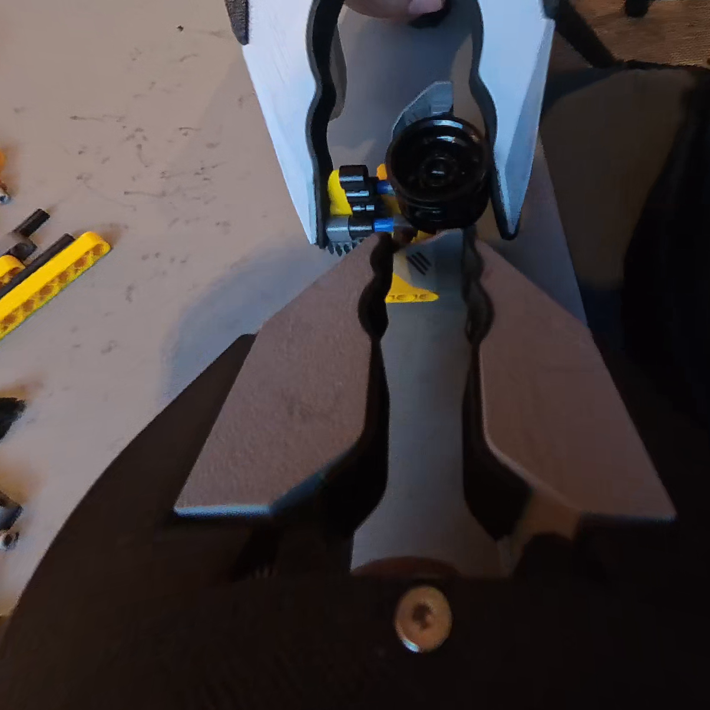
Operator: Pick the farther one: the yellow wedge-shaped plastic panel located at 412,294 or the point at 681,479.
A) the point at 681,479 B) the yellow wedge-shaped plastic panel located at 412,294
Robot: B
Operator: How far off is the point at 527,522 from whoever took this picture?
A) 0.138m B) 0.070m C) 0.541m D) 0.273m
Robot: B
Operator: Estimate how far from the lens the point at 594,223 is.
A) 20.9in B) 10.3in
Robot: B
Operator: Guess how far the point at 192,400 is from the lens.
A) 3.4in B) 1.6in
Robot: A
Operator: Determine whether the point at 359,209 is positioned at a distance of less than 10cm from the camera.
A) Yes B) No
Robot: B
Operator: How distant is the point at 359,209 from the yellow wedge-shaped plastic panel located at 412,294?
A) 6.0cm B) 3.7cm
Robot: B
